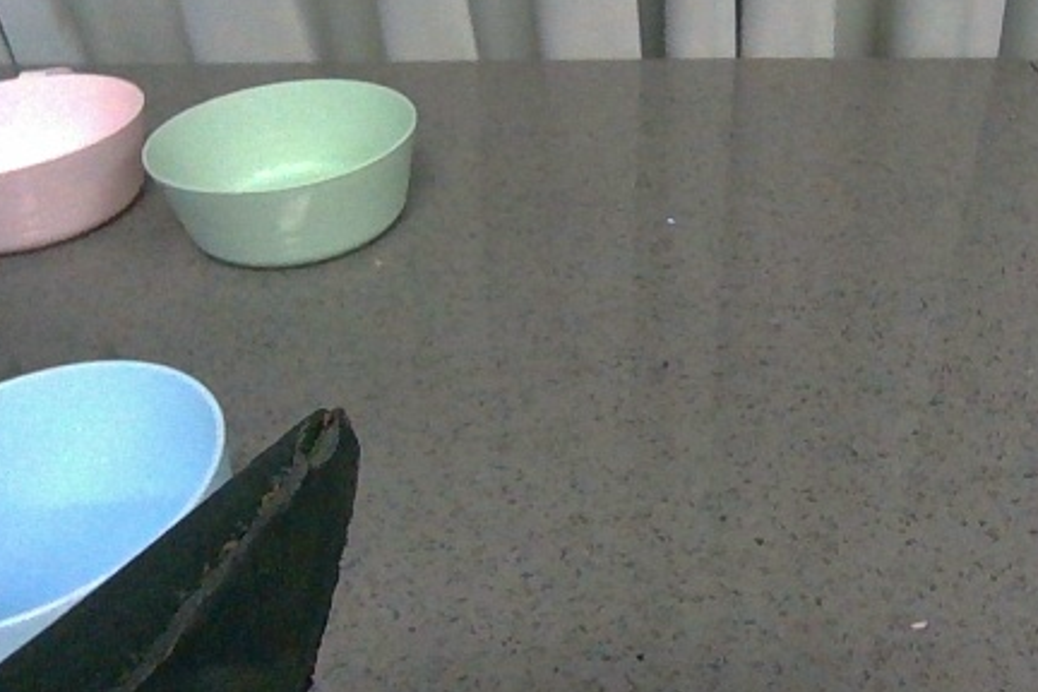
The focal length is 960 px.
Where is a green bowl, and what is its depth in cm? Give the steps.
Position in the image: (248, 207)
Edge pixels: (164, 191), (409, 156)
Apparent size = √((409 − 164)² + (191 − 156)²) = 247 px
True size ≈ 9.9 cm
Depth = focal length × true size / apparent size = 960 × 9.9 / 247 = 38.5 cm
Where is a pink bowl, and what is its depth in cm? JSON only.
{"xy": [30, 188], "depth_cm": 40.5}
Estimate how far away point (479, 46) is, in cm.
65.1
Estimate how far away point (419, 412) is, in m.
0.331
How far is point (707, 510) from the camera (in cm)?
29.1
